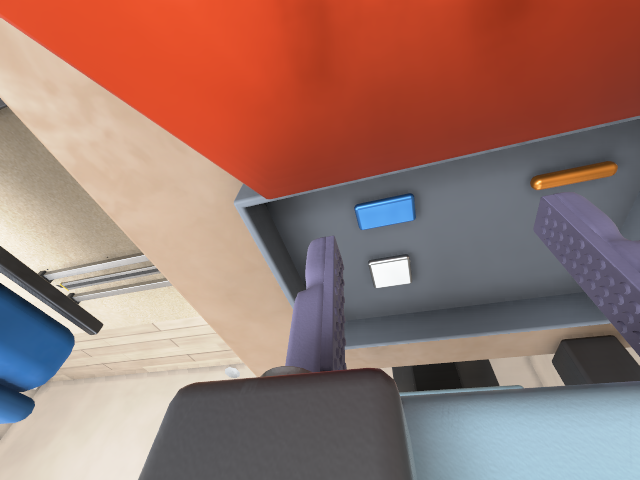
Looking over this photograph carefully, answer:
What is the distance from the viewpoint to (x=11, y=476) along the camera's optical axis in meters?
2.063

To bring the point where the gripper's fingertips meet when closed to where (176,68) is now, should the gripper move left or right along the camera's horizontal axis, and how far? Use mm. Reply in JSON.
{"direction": "left", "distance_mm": 54}

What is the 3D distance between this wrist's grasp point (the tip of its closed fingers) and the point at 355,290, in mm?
243

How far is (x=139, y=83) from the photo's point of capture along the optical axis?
3.67 inches

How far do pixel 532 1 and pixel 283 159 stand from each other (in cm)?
11.3

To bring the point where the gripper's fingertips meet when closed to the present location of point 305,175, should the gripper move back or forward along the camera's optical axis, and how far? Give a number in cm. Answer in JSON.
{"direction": "forward", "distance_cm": 6.3}

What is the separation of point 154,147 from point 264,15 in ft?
0.747

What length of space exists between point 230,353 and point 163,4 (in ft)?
7.705

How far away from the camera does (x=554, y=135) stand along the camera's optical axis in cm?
18.2

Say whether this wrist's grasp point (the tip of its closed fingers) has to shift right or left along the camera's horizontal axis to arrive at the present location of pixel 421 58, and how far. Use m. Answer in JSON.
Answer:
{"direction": "right", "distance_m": 0.027}

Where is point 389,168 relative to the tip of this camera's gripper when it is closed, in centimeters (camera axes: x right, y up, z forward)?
(3.8, 5.1, 7.1)

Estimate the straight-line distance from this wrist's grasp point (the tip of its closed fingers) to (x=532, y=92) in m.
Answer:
0.112

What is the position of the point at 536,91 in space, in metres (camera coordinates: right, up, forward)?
(0.097, 0.067, 0.128)

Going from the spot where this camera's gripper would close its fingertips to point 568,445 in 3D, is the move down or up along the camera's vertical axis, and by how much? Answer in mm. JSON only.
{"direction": "down", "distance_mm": 25}

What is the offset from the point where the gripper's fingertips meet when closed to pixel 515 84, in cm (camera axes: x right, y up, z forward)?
(7.5, 7.0, 0.3)

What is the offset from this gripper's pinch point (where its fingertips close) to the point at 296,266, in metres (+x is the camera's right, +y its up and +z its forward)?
(-0.036, -0.027, 0.210)

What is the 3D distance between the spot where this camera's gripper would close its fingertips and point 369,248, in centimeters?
19.2

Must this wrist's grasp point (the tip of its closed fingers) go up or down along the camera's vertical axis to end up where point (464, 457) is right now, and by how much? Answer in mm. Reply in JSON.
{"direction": "down", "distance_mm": 28}

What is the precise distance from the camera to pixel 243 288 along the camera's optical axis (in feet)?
1.256

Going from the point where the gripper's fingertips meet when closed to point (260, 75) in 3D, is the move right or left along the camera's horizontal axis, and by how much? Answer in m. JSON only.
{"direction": "left", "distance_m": 0.029}
